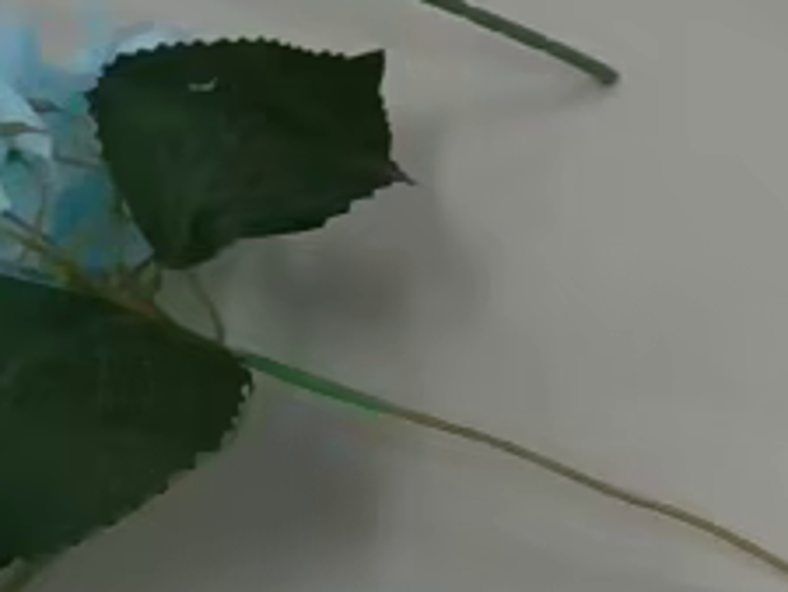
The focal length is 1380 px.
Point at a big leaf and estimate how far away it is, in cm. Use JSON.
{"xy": [197, 152], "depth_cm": 34.6}
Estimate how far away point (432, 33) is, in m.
0.49
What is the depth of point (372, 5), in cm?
48.9
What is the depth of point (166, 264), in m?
0.35
